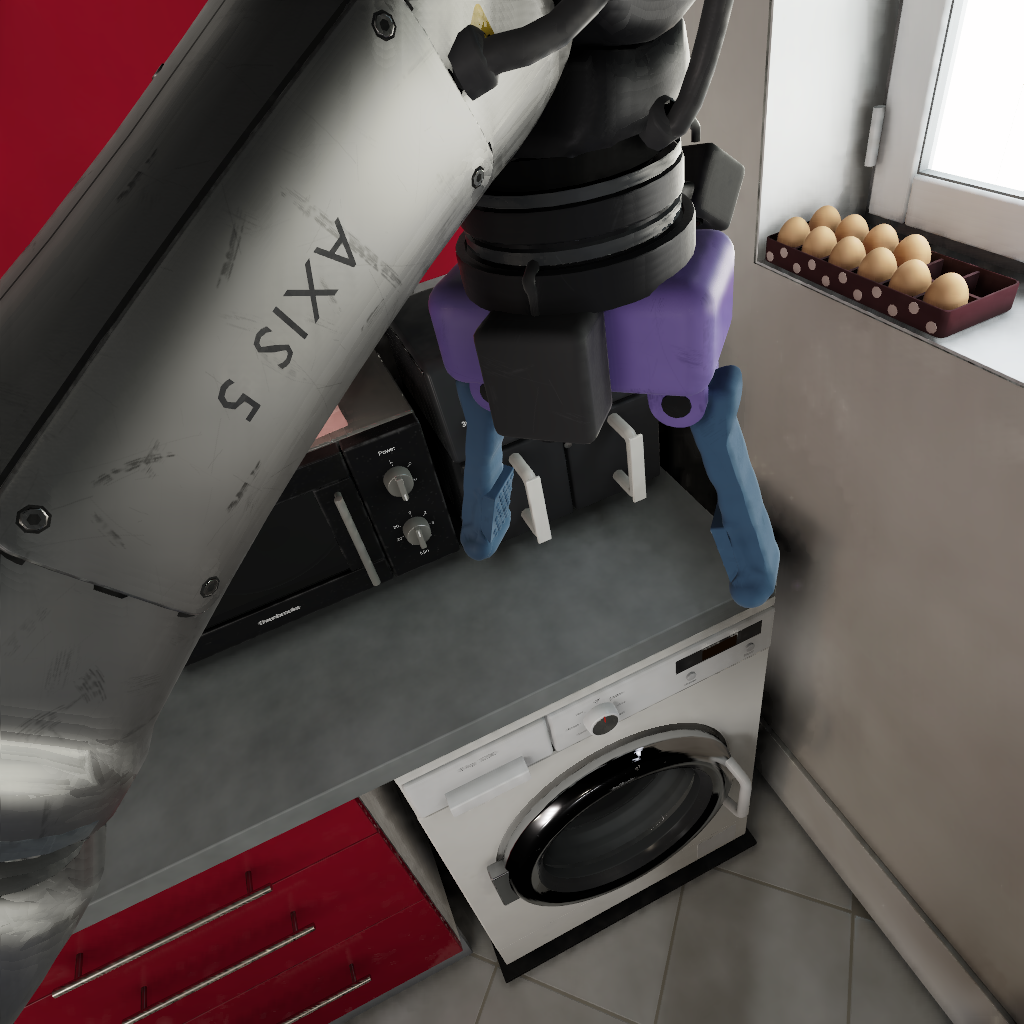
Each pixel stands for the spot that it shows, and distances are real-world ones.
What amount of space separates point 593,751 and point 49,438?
1.05 m

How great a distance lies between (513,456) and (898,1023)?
1304 millimetres

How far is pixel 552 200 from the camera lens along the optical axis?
6.50 inches

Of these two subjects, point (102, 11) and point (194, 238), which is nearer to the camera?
point (194, 238)

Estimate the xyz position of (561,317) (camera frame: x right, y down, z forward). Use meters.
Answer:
(0.013, -0.051, 0.180)

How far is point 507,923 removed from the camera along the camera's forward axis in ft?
4.30

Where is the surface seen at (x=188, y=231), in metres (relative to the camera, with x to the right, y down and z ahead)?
(-0.050, -0.043, 0.104)

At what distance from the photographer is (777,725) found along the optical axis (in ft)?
4.95

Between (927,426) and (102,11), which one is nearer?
(102,11)

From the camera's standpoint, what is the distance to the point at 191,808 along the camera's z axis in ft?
2.81

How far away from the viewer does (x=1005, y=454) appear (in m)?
0.72

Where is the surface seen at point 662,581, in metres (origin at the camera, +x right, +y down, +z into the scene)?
(0.220, 0.101, 0.995)

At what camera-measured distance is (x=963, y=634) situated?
2.884 ft

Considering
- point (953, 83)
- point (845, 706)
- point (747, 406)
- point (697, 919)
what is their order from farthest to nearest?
point (953, 83)
point (697, 919)
point (845, 706)
point (747, 406)

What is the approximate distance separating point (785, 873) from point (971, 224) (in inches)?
52.34

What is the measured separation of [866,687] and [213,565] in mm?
1226

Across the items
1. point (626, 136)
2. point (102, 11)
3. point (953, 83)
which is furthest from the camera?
point (953, 83)

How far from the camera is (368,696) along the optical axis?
93.6 cm

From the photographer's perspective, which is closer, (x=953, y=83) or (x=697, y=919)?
(x=697, y=919)

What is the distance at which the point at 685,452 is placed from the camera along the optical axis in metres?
1.41

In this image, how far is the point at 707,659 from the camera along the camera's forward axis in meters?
1.02

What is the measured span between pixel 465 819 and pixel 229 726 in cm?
37.0

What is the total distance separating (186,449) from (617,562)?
0.95 meters
